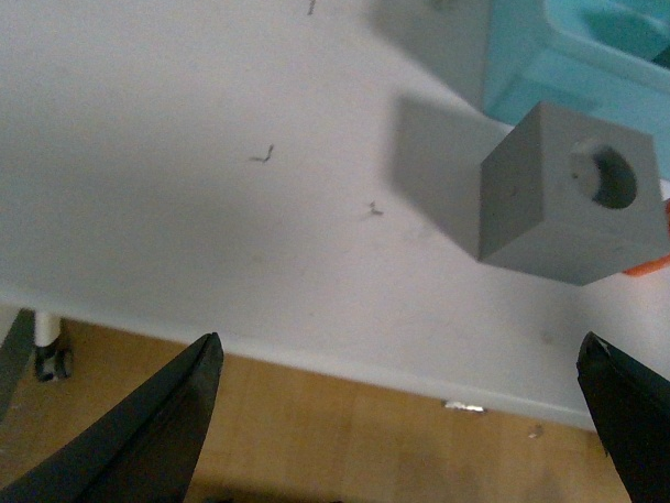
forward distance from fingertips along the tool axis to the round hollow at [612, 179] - 19.8cm
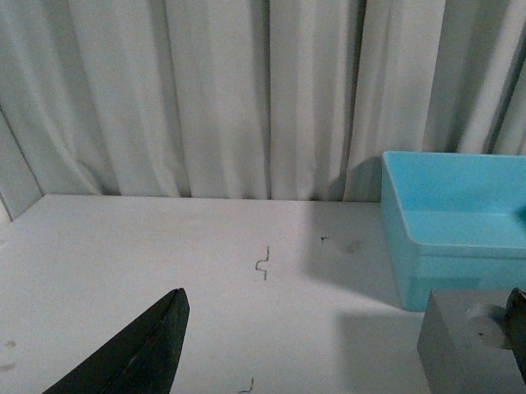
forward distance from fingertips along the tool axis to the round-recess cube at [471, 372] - 11.0cm
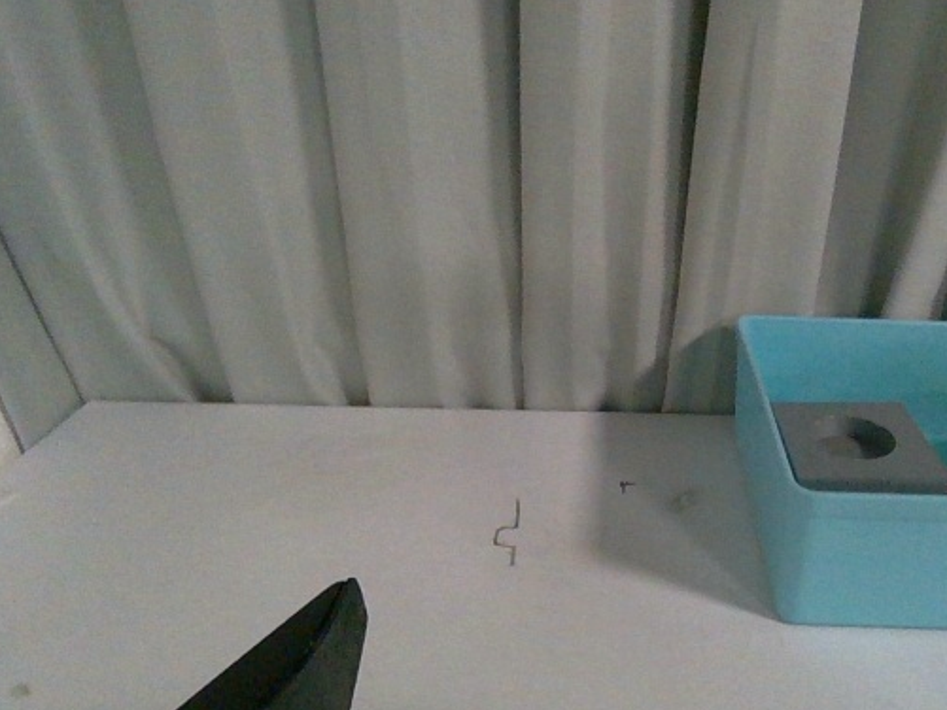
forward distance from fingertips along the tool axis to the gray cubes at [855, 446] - 34.0cm
